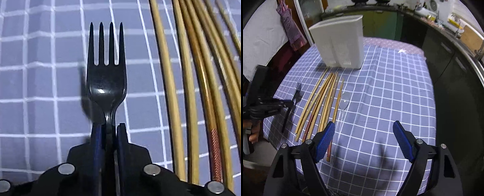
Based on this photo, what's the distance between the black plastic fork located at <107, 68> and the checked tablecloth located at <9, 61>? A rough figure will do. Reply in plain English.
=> The vector from the black plastic fork located at <107, 68> to the checked tablecloth located at <9, 61> has a length of 0.09 m.
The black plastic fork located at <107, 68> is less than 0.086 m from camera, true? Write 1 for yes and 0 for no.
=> 0
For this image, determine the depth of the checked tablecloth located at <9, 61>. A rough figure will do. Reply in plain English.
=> Seen from the camera, the checked tablecloth located at <9, 61> lies at a depth of 0.16 m.
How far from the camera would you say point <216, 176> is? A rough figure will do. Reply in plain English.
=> Point <216, 176> is at a depth of 0.16 m.
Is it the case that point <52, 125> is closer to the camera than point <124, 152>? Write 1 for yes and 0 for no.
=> 0
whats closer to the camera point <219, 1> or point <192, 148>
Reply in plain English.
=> Of the two, point <219, 1> and point <192, 148>, the one nearest the camera is point <192, 148>.
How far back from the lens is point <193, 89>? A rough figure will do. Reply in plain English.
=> Measured from the camera, point <193, 89> is 0.18 m away.
